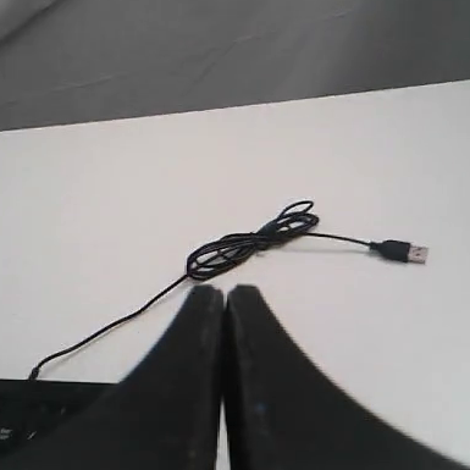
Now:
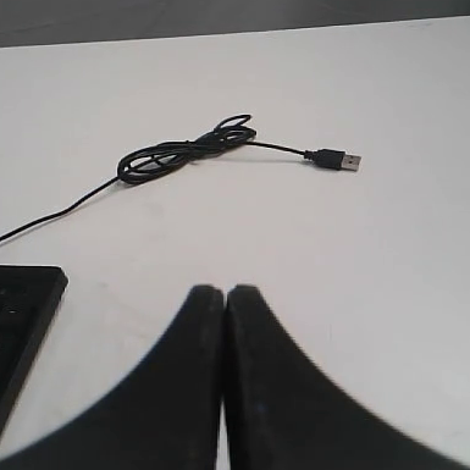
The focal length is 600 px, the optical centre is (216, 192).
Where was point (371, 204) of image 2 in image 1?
[444, 303]
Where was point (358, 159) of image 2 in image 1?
[425, 250]
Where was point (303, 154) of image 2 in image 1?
[368, 245]
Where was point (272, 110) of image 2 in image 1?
[334, 191]
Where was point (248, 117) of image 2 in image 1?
[310, 204]
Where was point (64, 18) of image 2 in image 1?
[120, 75]
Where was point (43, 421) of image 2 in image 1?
out of view
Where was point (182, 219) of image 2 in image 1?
hidden
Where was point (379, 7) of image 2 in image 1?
[433, 46]
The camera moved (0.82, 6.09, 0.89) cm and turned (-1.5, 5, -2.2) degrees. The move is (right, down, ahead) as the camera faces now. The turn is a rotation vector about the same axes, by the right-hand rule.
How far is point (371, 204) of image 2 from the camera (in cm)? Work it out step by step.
In image 1: (444, 303)
Lens distortion: small
Corrected for the turn = (444, 303) rotated by (1.5, -5, 2.2) degrees = (381, 291)
Disparity in y = 291 - 204 = 87 px
Pixels from centre = 291 - 192 = 99 px
Depth = (focal length × move down - pixels from centre × move ahead) / disparity = (600 × 6.09 - 99 × 0.89) / 87 = (3654 - 88.11) / 87 = 3565.89 / 87 = 41.0 cm
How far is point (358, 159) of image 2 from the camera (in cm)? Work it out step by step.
In image 1: (425, 250)
Lens distortion: small
Corrected for the turn = (425, 250) rotated by (1.5, -5, 2.2) degrees = (365, 240)
Disparity in y = 240 - 159 = 81 px
Pixels from centre = 240 - 192 = 48 px
Depth = (focal length × move down - pixels from centre × move ahead) / disparity = (600 × 6.09 - 48 × 0.89) / 81 = (3654 - 42.72) / 81 = 3611.28 / 81 = 44.6 cm
